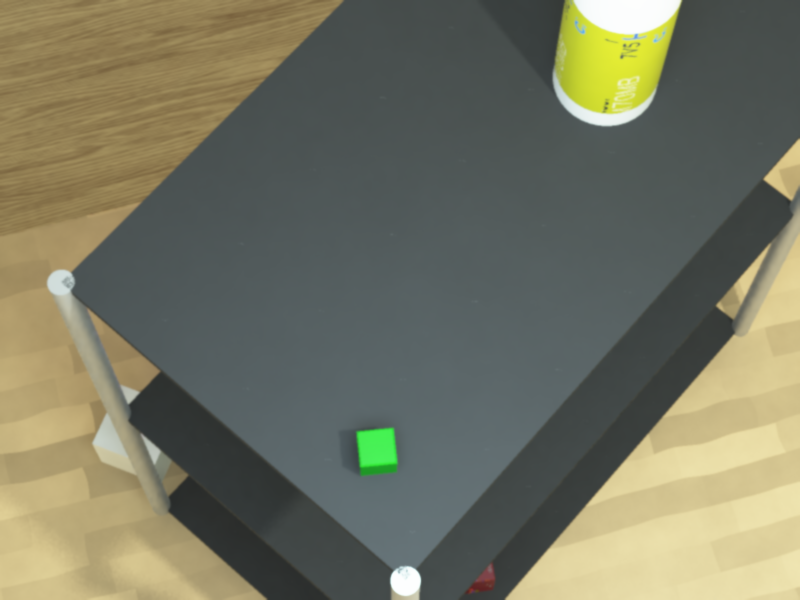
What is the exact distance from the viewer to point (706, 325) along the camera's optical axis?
161.9 cm

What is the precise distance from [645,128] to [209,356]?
0.285 metres

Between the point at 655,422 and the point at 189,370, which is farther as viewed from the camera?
the point at 655,422

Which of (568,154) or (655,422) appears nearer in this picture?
(568,154)

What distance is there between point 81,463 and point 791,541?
57.7 cm

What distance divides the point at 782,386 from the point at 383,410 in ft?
2.070

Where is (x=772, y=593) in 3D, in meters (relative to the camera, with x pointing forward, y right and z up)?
(1.548, 0.296, -0.234)

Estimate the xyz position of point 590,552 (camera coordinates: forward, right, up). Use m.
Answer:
(1.559, 0.153, -0.202)

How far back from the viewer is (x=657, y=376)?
1603 millimetres

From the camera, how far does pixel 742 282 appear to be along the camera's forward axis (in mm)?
1639

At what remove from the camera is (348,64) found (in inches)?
44.90

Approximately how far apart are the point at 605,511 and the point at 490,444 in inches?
20.90

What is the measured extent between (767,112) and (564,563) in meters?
0.538

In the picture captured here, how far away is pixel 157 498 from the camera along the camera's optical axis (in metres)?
1.518

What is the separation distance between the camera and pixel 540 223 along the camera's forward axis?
43.54 inches

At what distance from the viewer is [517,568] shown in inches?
60.90

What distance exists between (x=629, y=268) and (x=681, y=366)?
525mm

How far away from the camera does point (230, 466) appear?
51.79 inches

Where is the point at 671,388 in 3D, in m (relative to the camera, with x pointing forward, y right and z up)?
(1.600, 0.223, -0.073)

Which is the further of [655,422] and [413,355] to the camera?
[655,422]

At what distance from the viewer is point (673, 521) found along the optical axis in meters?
1.568
